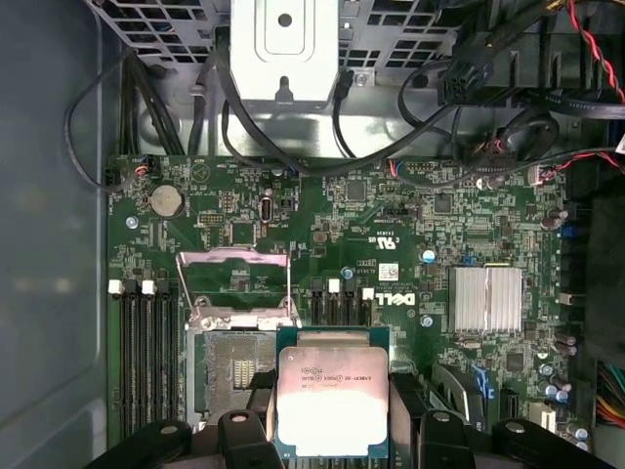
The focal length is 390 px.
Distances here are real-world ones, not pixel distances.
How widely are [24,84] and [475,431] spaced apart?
0.757 feet

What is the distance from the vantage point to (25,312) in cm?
18.3

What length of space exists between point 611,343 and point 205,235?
0.822 feet

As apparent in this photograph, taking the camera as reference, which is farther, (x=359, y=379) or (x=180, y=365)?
(x=180, y=365)

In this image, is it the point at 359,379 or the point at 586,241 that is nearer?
the point at 359,379

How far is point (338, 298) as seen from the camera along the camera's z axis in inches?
10.06

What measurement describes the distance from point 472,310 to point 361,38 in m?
0.18

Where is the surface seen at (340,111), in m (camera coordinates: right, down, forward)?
(0.020, -0.089, 0.270)

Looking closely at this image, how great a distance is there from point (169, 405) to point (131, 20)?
0.770ft

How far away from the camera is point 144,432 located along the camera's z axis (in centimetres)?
9.8

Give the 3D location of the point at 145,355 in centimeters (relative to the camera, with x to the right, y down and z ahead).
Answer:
(-11.0, 7.6, 25.3)

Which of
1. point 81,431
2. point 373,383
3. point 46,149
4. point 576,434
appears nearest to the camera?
point 373,383

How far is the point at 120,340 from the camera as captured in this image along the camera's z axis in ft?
0.82

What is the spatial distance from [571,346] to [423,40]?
218 mm

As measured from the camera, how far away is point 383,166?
258 millimetres

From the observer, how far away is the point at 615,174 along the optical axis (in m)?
0.22

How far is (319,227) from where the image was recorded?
25.8 cm

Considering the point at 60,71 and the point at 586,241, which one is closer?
the point at 60,71

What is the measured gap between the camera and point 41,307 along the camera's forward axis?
194mm

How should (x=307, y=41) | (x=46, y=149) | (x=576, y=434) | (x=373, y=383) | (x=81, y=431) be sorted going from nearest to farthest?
1. (x=373, y=383)
2. (x=307, y=41)
3. (x=46, y=149)
4. (x=81, y=431)
5. (x=576, y=434)

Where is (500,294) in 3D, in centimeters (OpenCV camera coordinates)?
(12.3, 3.6, 25.1)

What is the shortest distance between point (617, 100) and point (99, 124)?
28.8 cm

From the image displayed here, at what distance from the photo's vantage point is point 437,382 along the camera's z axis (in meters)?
0.23
